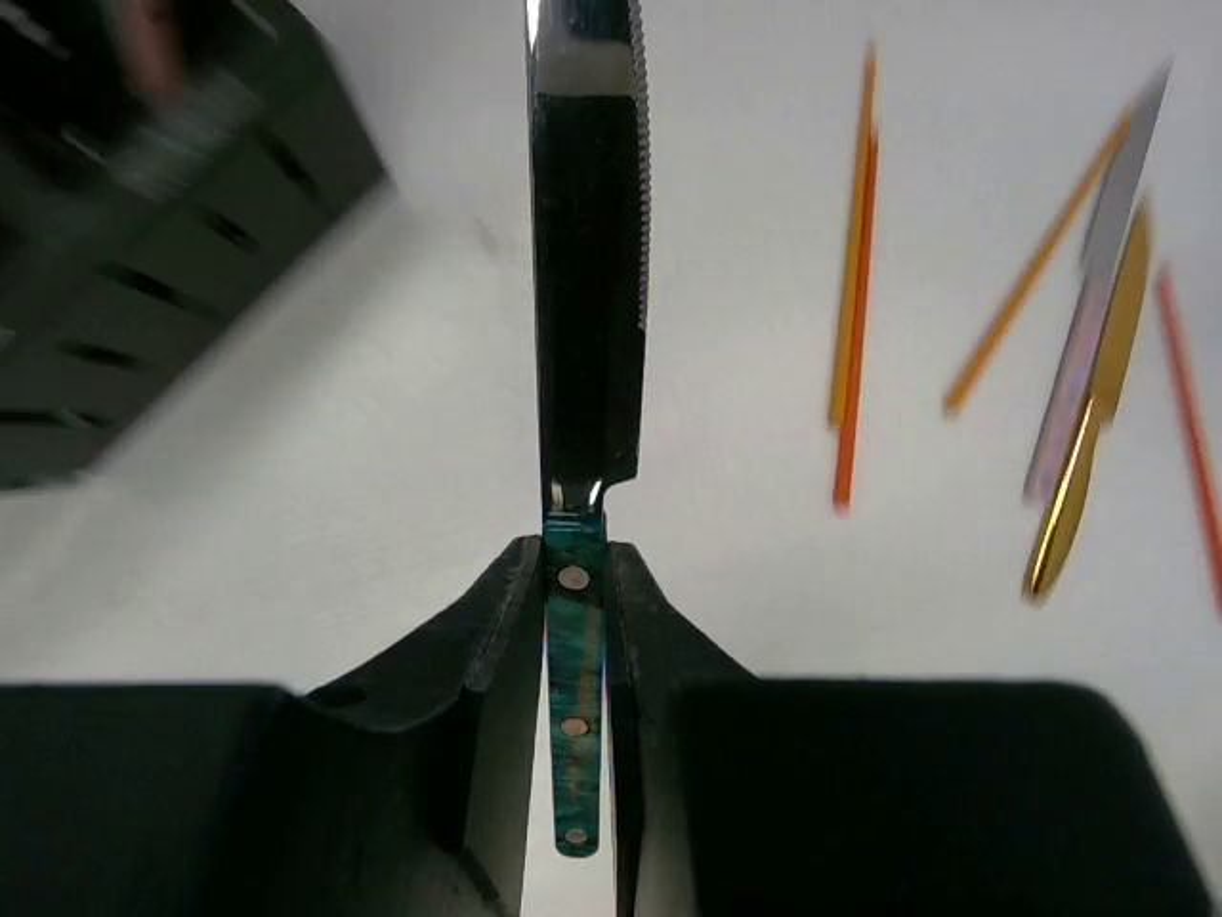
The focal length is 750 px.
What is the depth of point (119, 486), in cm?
32.7
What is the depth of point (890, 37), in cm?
35.5
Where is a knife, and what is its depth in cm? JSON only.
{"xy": [583, 42], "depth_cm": 9.3}
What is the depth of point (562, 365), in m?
0.118
